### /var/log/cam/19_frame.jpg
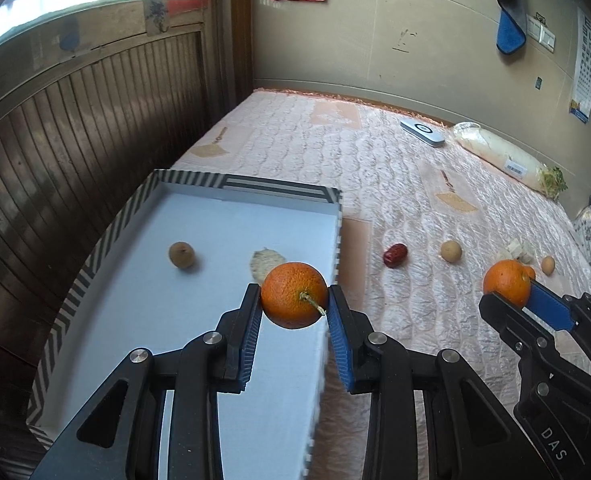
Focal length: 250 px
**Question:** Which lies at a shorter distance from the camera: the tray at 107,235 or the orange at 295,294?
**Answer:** Depth-wise, of the tray at 107,235 and the orange at 295,294, the nearer is the orange.

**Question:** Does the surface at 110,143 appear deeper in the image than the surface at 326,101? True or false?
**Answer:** false

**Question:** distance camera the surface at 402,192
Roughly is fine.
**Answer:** The estimated depth of the surface at 402,192 from the camera is 12 in.

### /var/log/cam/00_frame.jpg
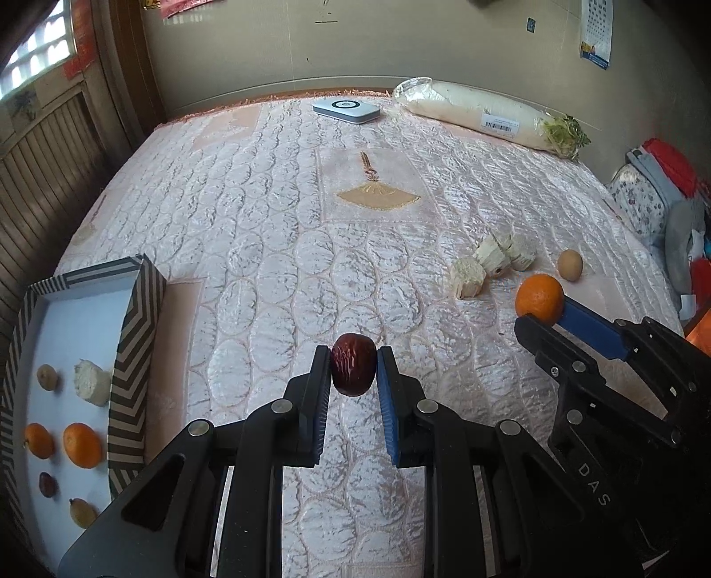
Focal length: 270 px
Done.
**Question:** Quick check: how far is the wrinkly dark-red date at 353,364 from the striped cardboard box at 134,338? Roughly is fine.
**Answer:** A string stretched from the wrinkly dark-red date at 353,364 to the striped cardboard box at 134,338 would measure 6 in.

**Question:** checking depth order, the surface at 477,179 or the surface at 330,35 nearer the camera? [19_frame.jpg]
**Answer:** Of the surface at 477,179 and the surface at 330,35, the shallower in depth is the surface at 477,179.

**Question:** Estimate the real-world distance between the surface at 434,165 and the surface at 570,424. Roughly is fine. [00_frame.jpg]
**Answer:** The actual distance between the surface at 434,165 and the surface at 570,424 is close to 11 in.

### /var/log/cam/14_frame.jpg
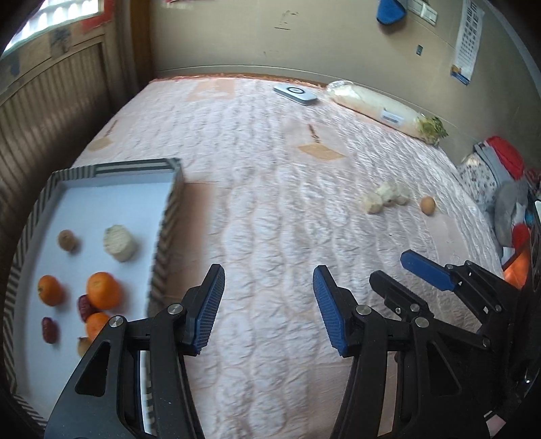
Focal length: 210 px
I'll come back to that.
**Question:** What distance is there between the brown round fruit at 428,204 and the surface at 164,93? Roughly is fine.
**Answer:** A string stretched from the brown round fruit at 428,204 to the surface at 164,93 would measure 23 in.

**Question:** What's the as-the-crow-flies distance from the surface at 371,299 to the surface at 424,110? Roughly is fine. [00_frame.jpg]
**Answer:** Measured in 3D, the distance from the surface at 371,299 to the surface at 424,110 is 13 in.

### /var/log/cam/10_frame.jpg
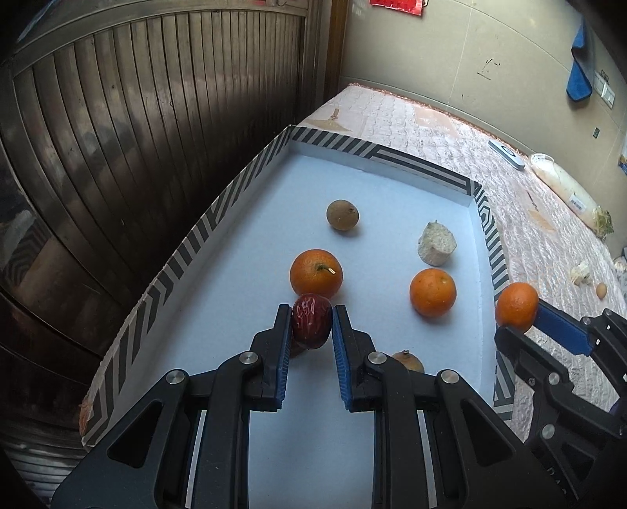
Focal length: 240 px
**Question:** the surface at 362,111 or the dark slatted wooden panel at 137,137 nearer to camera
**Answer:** Of the surface at 362,111 and the dark slatted wooden panel at 137,137, the shallower in depth is the dark slatted wooden panel at 137,137.

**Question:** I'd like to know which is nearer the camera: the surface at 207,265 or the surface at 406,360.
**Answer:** Of the surface at 207,265 and the surface at 406,360, nearest the camera position is the surface at 406,360.

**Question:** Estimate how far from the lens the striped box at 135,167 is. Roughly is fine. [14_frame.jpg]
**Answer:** The range from the camera to the striped box at 135,167 is 8 in.

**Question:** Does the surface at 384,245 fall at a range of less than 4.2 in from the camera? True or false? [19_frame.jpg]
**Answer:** false

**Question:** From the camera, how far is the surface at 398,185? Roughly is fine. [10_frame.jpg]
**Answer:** Looking through the camera, the surface at 398,185 is about 10 in away.

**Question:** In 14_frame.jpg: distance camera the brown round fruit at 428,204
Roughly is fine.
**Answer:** The camera sees the brown round fruit at 428,204 at a depth of 10 in.

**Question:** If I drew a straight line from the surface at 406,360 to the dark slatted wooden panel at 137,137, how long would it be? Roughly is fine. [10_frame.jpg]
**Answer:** Measured in 3D, the distance from the surface at 406,360 to the dark slatted wooden panel at 137,137 is 12 in.

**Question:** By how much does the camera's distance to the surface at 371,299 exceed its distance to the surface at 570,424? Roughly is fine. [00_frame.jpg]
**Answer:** The depth offset of the surface at 371,299 relative to the surface at 570,424 is 5 in.

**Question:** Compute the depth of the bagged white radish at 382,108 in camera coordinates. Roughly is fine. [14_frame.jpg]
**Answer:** The camera sees the bagged white radish at 382,108 at a depth of 15 in.

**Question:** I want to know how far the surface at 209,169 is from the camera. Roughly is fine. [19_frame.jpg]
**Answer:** The depth of the surface at 209,169 is 13 in.

